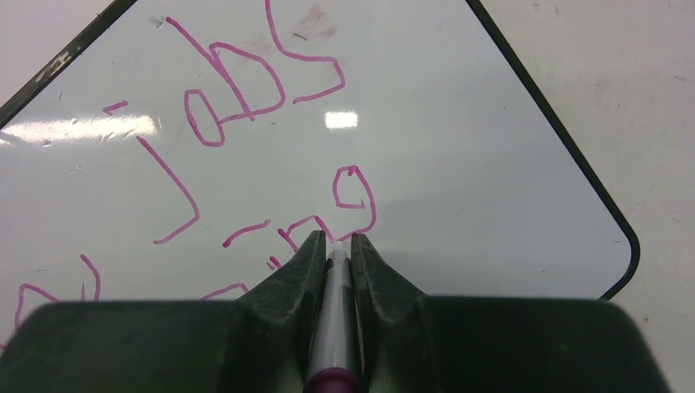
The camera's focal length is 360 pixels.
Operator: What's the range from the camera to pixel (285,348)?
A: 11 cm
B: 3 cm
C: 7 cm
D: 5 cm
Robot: D
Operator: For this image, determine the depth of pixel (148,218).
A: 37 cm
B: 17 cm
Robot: B
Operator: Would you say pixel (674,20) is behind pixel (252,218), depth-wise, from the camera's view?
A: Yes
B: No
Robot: A
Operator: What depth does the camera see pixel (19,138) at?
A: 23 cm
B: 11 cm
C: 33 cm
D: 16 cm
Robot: D
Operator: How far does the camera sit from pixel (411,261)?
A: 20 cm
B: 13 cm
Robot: A
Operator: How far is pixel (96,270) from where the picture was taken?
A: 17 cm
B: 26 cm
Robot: A
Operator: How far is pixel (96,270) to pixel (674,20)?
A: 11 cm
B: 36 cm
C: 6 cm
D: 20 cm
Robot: B
